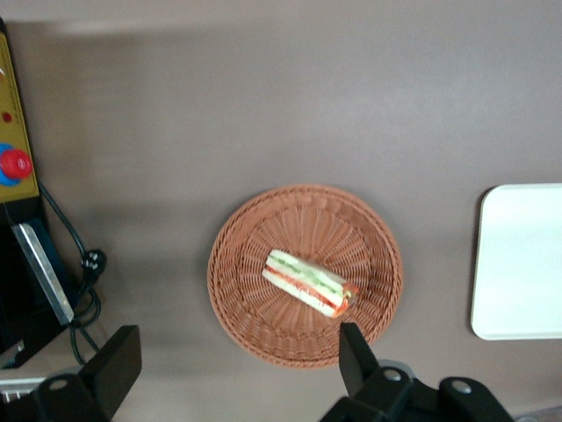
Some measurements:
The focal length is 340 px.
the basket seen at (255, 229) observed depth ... 541 millimeters
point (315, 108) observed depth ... 519 millimeters
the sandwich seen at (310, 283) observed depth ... 470 millimeters
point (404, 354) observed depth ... 600 millimeters
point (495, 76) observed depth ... 508 millimeters
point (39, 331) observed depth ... 505 millimeters
